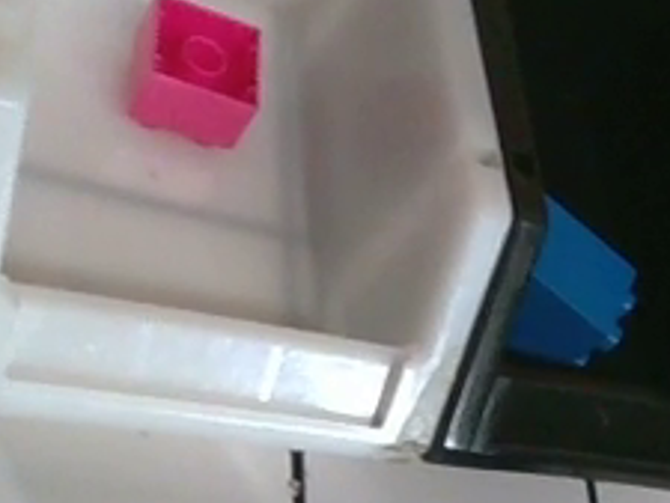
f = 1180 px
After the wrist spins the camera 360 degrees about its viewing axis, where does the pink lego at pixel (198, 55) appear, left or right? left
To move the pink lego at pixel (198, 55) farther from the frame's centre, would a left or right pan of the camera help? right
